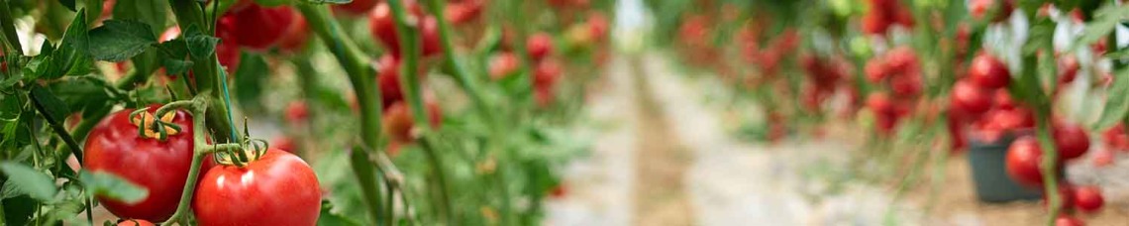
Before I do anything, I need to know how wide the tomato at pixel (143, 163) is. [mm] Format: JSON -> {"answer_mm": 82}
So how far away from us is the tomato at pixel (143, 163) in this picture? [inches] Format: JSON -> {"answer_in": 44.5}
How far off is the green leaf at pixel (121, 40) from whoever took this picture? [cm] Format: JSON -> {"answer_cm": 116.3}
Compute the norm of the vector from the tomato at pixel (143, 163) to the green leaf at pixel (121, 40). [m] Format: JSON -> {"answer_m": 0.101}
